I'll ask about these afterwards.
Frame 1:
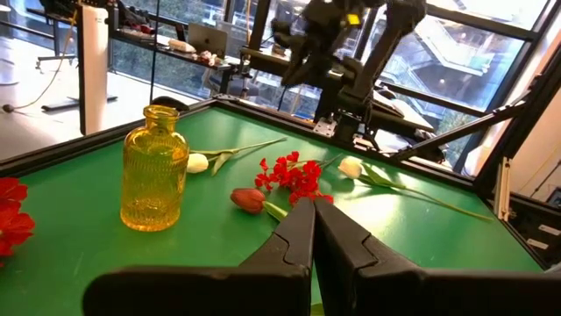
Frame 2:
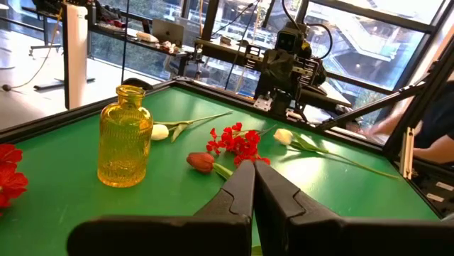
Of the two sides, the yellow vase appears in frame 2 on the left.
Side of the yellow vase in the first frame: left.
